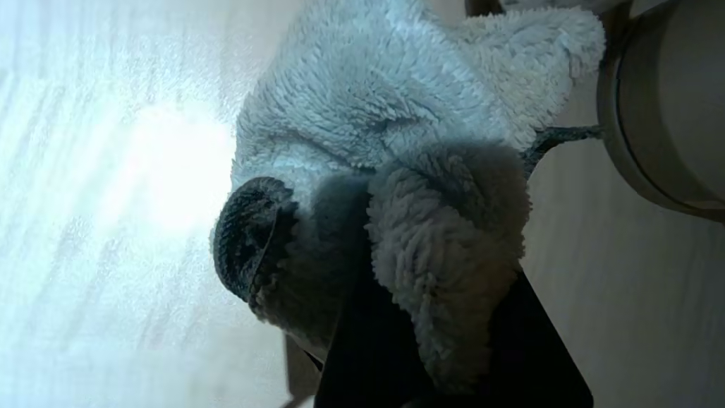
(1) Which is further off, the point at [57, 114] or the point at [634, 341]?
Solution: the point at [634, 341]
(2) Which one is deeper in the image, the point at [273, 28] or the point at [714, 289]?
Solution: the point at [714, 289]
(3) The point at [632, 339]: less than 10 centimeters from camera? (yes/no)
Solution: no
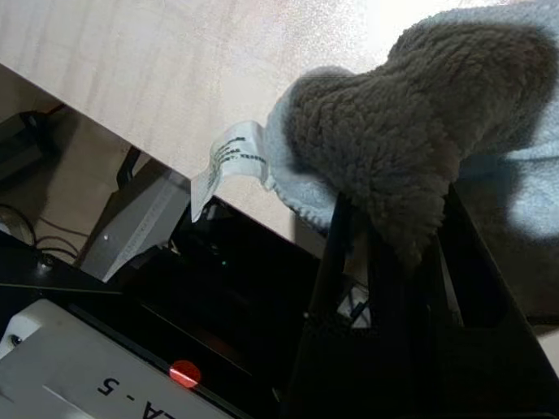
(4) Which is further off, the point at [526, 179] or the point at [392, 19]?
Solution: the point at [392, 19]
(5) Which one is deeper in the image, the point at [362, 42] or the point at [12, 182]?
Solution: the point at [12, 182]
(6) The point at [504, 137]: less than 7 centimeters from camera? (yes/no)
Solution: no
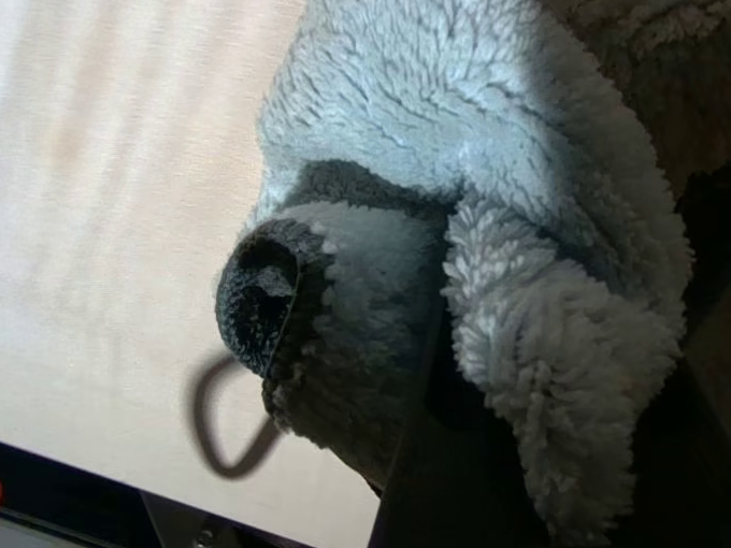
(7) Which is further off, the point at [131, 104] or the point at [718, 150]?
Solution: the point at [131, 104]
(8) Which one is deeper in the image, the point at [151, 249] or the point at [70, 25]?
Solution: the point at [151, 249]
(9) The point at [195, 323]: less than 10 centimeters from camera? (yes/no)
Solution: no
